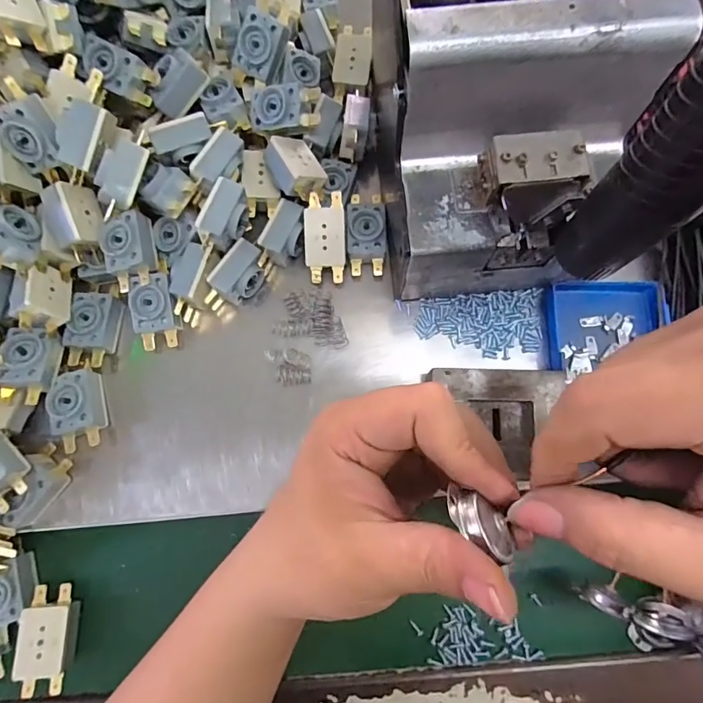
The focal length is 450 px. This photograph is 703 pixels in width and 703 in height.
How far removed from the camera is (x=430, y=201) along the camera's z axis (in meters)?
0.24

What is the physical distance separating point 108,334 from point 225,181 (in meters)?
0.12

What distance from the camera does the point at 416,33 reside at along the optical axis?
0.604 ft

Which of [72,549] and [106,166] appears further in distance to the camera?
[72,549]

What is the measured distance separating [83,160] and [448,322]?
0.799 ft

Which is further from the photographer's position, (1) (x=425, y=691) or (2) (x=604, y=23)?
(1) (x=425, y=691)

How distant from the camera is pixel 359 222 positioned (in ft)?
0.99

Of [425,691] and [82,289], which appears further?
[82,289]

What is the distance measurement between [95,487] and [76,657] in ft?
0.34

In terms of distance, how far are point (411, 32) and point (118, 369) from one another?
262mm

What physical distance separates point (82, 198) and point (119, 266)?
0.05 m

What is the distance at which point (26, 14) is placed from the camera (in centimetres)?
26.2

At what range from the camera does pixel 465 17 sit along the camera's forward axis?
18.4 centimetres

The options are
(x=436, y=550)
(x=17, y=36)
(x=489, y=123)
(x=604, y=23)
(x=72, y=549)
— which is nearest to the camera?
(x=436, y=550)

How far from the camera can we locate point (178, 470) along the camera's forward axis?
29.0 cm

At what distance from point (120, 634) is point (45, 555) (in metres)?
0.07

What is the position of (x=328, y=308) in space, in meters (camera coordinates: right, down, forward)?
(-0.015, -0.029, 0.300)

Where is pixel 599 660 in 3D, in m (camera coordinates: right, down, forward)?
(0.150, 0.187, 0.276)

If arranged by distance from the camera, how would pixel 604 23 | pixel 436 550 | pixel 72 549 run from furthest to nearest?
pixel 72 549 → pixel 604 23 → pixel 436 550

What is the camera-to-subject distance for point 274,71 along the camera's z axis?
1.026 ft

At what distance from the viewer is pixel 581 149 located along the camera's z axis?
0.702 feet

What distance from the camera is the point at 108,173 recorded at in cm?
27.0

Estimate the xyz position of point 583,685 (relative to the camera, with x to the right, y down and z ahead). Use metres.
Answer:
(0.141, 0.203, 0.278)
